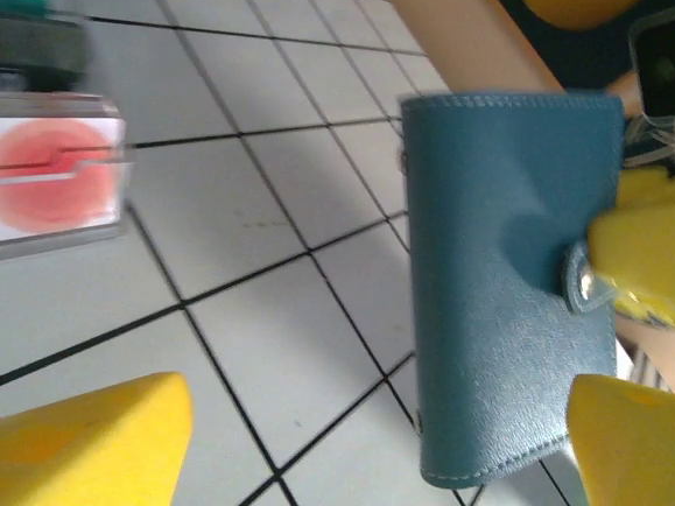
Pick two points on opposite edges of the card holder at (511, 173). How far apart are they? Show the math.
True span ≈ 10.1 cm
Edges: (511, 93), (531, 462)
Span in pixels = √((531 - 511)² + (462 - 93)²) = 370 px
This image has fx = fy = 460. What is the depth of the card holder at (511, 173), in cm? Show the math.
Depth = focal length · true span / span in pixels = 460 · 10.1 / 370 = 12.6 cm
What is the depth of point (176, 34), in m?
0.34
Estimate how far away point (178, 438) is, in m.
0.09
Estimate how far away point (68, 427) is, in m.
0.07
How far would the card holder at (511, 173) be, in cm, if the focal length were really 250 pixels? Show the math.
Depth = focal length · true span / span in pixels = 250 · 10.1 / 370 = 6.8 cm
